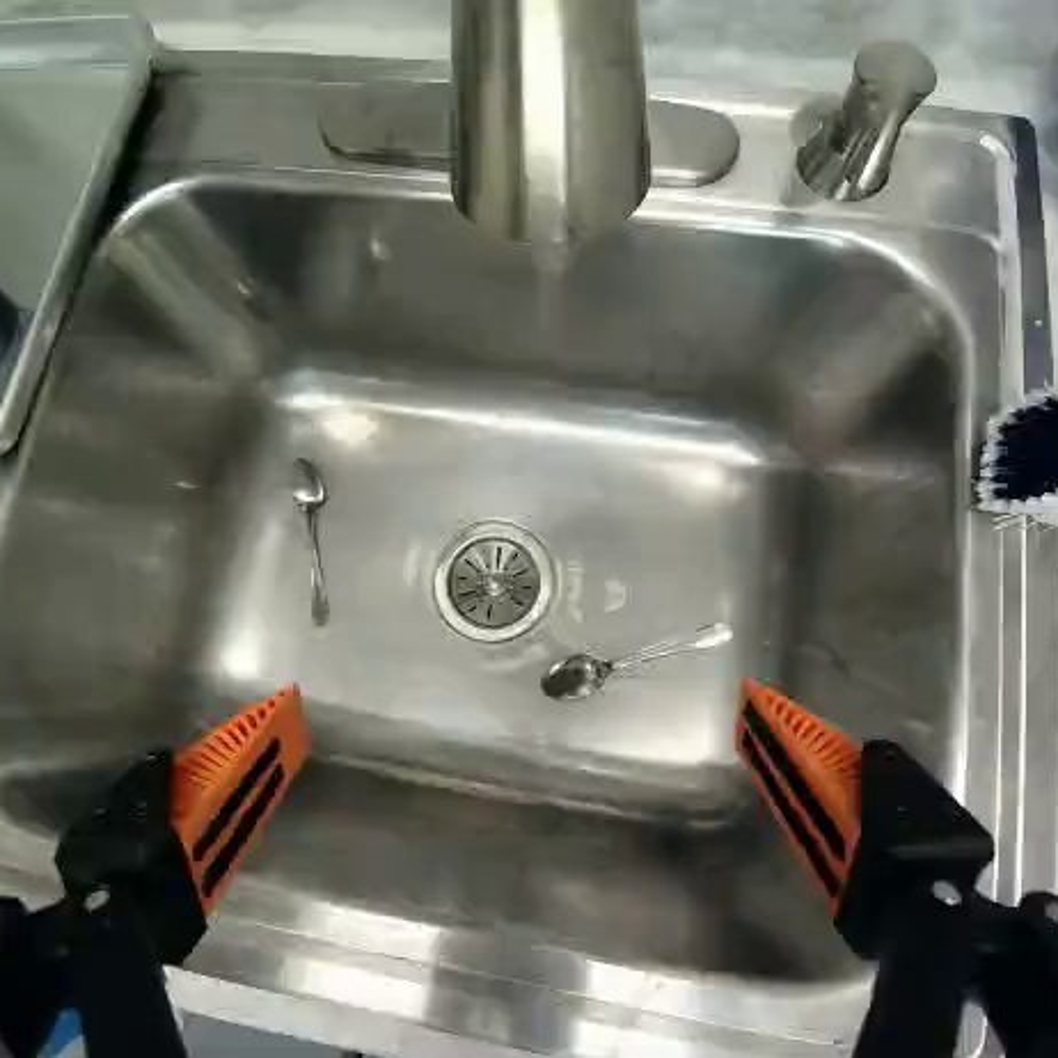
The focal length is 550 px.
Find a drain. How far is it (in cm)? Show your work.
Pixel: (491, 578)
Edge pixels: (436, 581), (553, 581)
Apparent size = 553 - 436 = 117 px
Actual size ≈ 11.0 cm
Depth = focal length · actual size / apparent size = 550 · 11.0 / 117 = 51.7 cm
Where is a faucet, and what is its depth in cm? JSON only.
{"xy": [843, 161], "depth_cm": 30.8}
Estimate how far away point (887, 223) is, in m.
0.319
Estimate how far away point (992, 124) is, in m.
0.325
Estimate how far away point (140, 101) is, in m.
0.354
